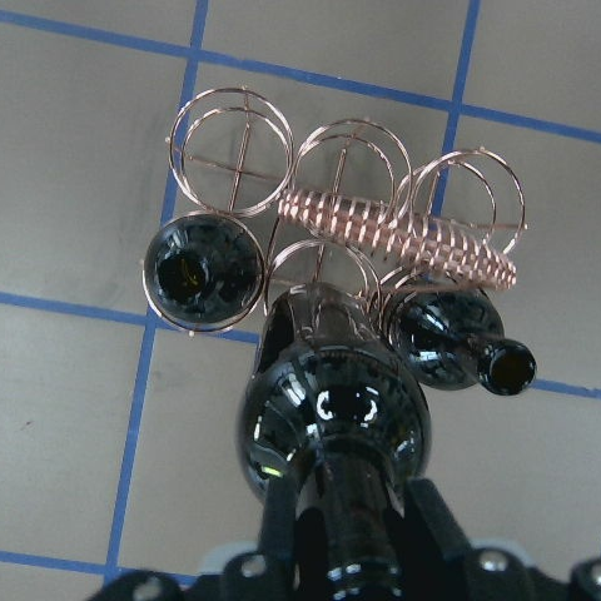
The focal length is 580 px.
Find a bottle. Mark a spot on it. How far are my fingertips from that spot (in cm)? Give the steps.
Where the fingertips would meet: at (350, 510), depth ≈ 16.0 cm
Bottle: at (446, 334), depth ≈ 37.6 cm
Ahead = object depth − fingertip depth = 37.6 − 16.0 = 21.6 cm
Right of the fingertips ≈ 7.7 cm
Down from the fingertips ≈ -3.6 cm
Distance = √(ahead² + right² + down²) = √(21.6² + 7.7² + (-3.6)²) = 23.2 cm
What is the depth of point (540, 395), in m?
0.555
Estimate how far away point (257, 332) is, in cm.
52.8
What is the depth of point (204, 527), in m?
0.542
